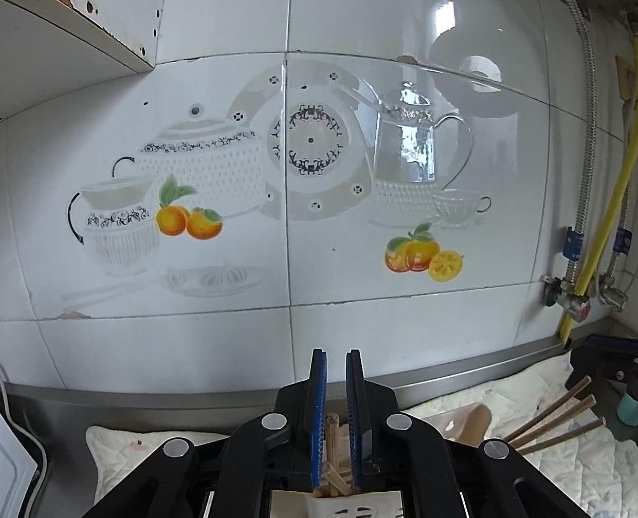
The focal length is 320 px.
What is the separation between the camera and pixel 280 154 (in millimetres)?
275

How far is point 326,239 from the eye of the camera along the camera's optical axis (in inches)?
12.11

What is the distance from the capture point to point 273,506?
0.945 ft

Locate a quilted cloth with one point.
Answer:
[590, 482]

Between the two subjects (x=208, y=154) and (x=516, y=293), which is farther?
(x=516, y=293)

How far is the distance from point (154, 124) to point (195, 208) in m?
0.092

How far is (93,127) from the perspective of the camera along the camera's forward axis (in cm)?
23.0

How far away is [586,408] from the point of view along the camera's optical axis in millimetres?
170

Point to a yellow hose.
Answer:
[626, 173]

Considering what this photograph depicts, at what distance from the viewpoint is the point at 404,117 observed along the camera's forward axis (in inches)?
11.07

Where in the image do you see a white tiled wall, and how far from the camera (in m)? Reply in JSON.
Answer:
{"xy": [313, 256], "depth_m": 0.311}

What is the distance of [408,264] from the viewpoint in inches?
13.04

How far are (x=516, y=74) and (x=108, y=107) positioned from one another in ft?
1.452

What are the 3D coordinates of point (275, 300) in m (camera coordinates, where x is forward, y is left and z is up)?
(0.319, 0.045, -0.042)

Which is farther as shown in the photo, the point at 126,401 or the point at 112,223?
the point at 126,401

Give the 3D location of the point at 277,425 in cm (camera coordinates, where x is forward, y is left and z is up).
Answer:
(7.2, 1.1, -4.2)

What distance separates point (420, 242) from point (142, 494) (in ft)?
1.061

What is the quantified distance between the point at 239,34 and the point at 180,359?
34.0 centimetres

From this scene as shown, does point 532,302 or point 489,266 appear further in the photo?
point 532,302

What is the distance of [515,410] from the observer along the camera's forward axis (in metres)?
0.395

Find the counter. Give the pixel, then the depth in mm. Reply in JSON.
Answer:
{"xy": [210, 402], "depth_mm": 327}
